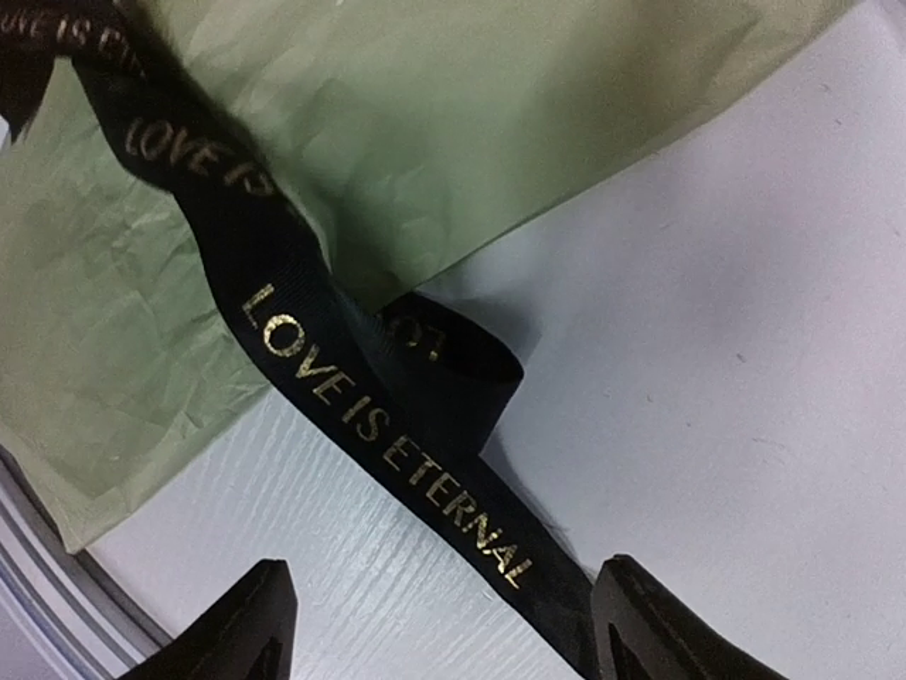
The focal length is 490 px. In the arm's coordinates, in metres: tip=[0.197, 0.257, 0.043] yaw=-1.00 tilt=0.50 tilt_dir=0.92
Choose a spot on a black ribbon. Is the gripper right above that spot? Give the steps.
Black ribbon: pixel (406, 386)
Where the gripper would land: (475, 524)
Error right in the picture ≈ -0.013 m
Error up in the picture ≈ 0.041 m
Picture right, in the arm's axes = (cos(yaw), sin(yaw)) = (cos(-1.00), sin(-1.00)) = (0.540, -0.841)
Picture up, in the arm's axes = (-sin(yaw), cos(yaw)) = (0.841, 0.540)
Move = error right * picture right + error up * picture up = -0.013 * (0.540, -0.841) + 0.041 * (0.841, 0.540) = (0.027, 0.033) m
Goal = tip + move = (0.197, 0.257) + (0.027, 0.033) = (0.224, 0.290) m
Distance to move = sqrt(0.027^2 + 0.033^2) = 0.043 m
Lined up (within 0.02 m)? 0.043 >= 0.02, so no
